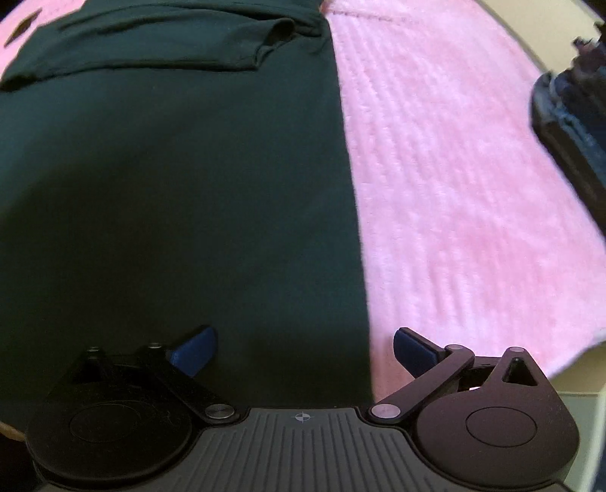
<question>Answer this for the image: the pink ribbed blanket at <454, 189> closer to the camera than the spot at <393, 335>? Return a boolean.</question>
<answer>False</answer>
